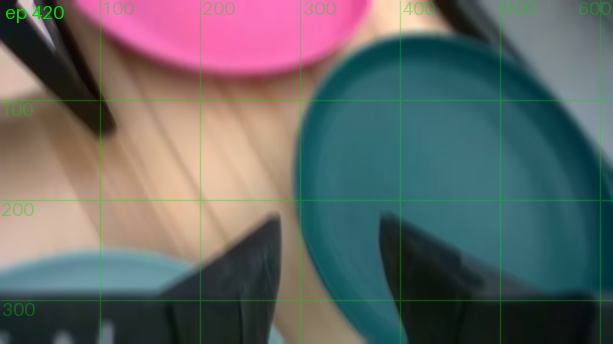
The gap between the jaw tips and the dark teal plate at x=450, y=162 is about 129 mm.
